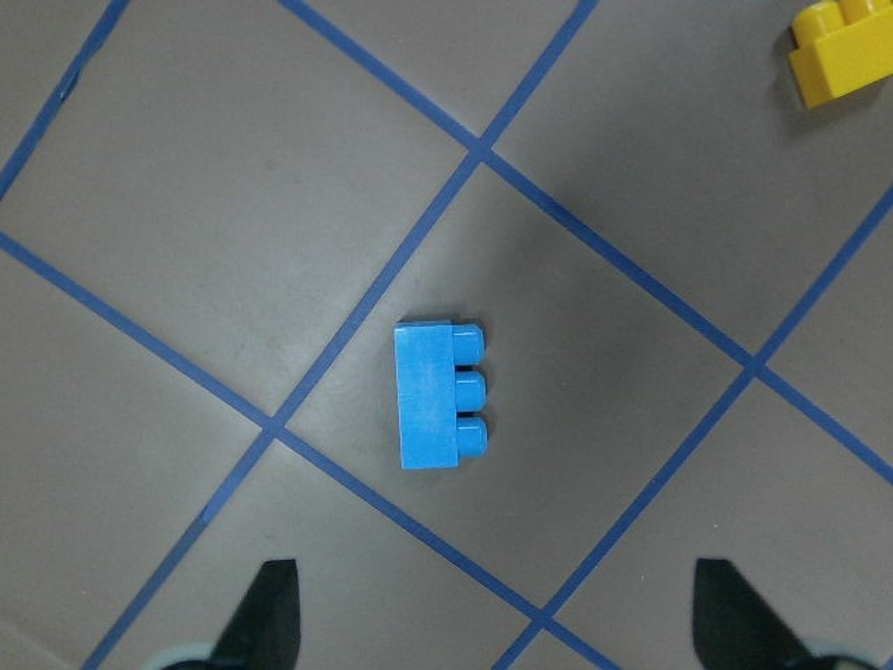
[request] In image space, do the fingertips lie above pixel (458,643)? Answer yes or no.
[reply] yes
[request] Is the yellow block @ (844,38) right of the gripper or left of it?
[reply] right
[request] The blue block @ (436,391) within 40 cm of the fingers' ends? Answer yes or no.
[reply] yes
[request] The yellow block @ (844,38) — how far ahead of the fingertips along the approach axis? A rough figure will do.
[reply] roughly 26 cm
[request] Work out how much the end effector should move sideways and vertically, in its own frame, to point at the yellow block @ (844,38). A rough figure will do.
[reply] right by 23 cm and up by 21 cm
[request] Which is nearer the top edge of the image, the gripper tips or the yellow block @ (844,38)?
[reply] the yellow block @ (844,38)
